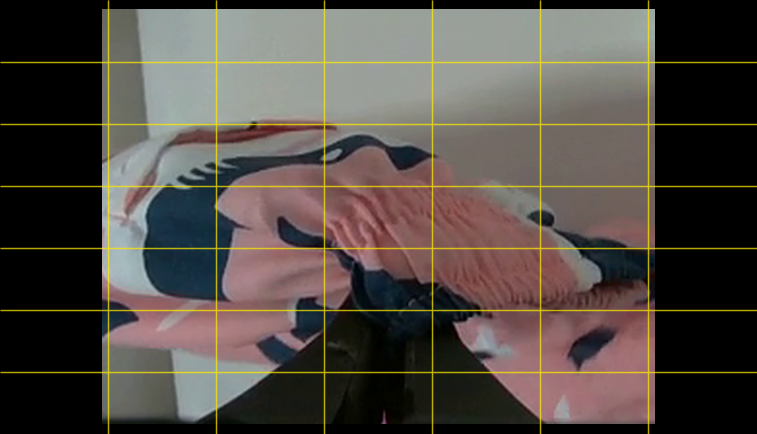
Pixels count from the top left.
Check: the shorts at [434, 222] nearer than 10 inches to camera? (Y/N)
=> Y
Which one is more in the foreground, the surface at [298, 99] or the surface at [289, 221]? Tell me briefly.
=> The surface at [289, 221].
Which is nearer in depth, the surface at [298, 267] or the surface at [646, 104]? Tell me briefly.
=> The surface at [298, 267] sits closer.
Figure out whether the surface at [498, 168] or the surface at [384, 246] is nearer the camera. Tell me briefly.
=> Should be the surface at [384, 246].
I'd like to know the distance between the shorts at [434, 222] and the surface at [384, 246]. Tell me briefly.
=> It's about 0.4 inches.
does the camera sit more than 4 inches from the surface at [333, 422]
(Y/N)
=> N
